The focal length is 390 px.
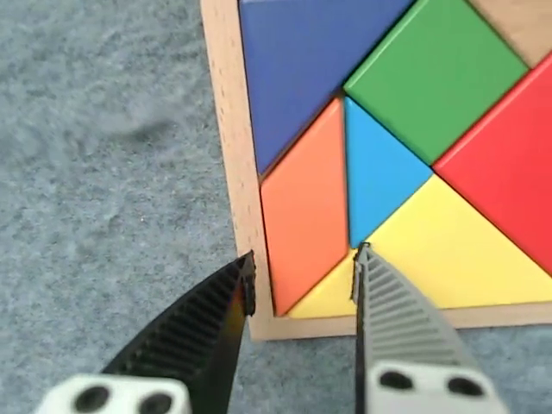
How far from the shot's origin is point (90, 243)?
0.135 m

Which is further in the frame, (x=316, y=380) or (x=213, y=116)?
(x=316, y=380)

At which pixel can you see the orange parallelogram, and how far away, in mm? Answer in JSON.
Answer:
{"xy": [302, 208], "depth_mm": 120}

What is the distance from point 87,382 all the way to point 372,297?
6.7cm

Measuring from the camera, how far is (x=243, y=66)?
0.105 meters

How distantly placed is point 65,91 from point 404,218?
109 mm

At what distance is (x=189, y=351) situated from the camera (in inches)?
3.46

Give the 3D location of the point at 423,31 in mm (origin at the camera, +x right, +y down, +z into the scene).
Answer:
(38, -45, 99)

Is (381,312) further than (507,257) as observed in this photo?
No

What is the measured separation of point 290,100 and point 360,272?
0.053 m

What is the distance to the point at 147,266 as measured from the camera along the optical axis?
0.138 metres

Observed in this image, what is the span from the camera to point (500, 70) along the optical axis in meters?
0.102

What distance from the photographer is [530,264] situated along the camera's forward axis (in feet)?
0.407

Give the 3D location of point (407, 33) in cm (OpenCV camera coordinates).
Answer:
(3.4, -4.4, 10.0)

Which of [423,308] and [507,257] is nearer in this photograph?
[423,308]

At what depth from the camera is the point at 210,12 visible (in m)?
0.100

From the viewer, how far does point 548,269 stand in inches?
4.89
